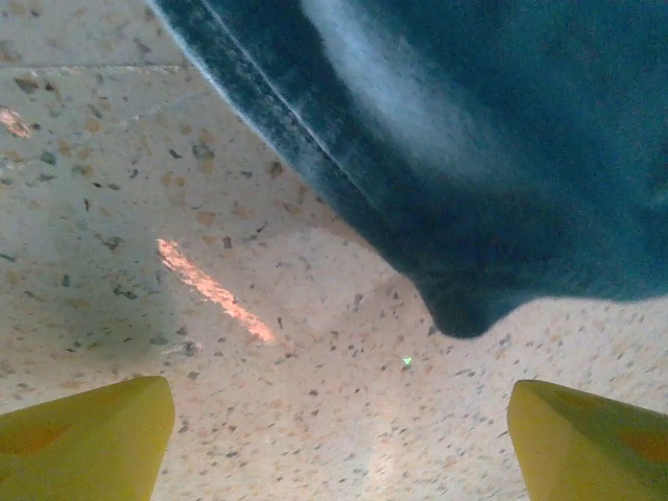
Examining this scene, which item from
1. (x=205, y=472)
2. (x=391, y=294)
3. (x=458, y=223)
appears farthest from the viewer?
(x=205, y=472)

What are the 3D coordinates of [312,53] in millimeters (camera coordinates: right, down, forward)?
(-4, -34, 69)

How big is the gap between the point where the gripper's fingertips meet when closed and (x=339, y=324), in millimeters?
21

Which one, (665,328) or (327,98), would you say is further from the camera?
(665,328)

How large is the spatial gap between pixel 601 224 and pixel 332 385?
8.2 cm

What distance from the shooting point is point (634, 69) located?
3.09 inches

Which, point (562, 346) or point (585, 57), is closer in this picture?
point (585, 57)

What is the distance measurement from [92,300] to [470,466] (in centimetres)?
15.4

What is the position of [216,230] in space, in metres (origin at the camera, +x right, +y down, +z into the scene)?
(-0.025, -0.004, 0.087)

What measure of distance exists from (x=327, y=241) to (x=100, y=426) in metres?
0.056

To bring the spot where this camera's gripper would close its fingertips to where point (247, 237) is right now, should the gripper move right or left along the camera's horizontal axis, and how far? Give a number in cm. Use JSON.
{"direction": "left", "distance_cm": 2.0}

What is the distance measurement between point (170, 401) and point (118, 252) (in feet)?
0.120

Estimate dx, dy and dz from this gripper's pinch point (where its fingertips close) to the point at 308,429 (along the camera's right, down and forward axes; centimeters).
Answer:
(-0.9, 2.3, 3.7)

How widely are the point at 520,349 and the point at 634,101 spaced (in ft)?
0.262

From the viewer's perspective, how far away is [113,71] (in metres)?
0.068

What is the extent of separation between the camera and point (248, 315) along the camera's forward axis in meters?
0.101

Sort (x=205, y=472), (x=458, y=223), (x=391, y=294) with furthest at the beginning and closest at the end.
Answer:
(x=205, y=472)
(x=391, y=294)
(x=458, y=223)

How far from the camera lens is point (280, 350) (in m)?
0.109

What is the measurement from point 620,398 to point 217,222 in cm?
17.4

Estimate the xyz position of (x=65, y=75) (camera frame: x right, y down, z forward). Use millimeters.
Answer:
(-45, -29, 67)

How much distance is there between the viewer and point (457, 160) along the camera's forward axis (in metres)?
0.078

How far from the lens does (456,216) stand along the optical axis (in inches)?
3.39

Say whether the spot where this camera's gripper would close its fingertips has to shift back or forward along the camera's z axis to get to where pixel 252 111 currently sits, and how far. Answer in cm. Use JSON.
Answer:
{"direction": "back", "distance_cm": 2.0}

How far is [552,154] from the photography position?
8.1cm

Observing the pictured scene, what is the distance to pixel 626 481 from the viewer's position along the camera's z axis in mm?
57

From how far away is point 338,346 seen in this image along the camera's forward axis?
0.113m

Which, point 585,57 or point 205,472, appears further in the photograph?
point 205,472
